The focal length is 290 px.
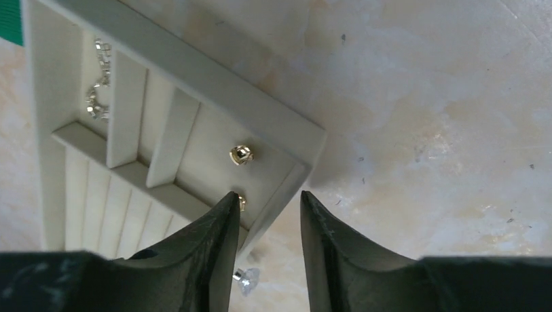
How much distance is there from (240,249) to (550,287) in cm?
14.6

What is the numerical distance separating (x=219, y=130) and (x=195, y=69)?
4.0cm

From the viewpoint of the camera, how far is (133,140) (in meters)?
0.163

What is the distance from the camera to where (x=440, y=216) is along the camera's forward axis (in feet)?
0.457

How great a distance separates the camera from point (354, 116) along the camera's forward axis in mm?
128

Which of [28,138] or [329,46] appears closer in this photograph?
[329,46]

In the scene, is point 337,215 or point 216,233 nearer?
point 216,233

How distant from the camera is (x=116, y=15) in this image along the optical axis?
0.401 ft

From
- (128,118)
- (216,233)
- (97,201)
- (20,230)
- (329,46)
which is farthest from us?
(20,230)

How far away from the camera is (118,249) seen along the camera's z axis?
22.2cm

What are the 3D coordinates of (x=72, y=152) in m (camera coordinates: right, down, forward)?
(-0.124, -0.002, 0.178)

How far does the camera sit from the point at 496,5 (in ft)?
0.307

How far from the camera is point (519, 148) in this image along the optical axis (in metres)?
0.113

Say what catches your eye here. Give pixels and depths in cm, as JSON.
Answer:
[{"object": "counter", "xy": [430, 93], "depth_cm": 11.3}, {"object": "tiny silvery stud", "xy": [246, 280], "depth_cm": 19.4}]

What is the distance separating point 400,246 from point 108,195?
18.1 cm

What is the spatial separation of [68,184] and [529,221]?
0.263 meters

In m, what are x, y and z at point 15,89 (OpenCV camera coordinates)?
(-0.168, -0.043, 0.188)

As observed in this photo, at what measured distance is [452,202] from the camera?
13.4 centimetres
